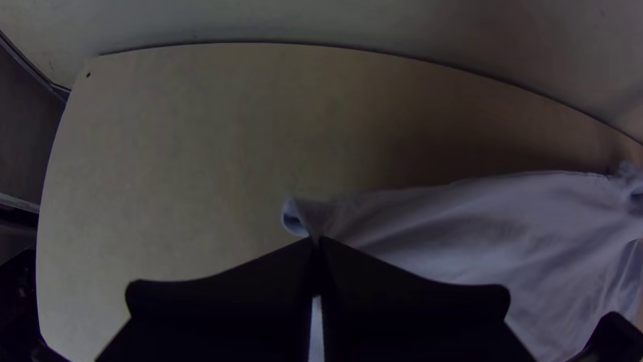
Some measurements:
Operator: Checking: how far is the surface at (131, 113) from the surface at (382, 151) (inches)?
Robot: 9.3 in
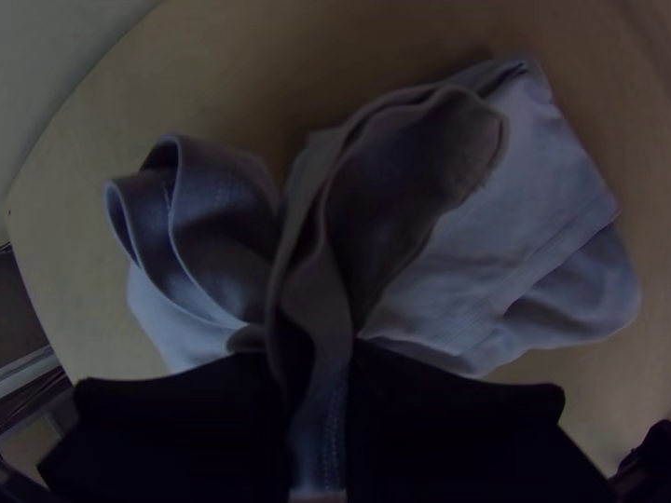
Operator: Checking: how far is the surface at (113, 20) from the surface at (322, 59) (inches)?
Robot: 8.9 in
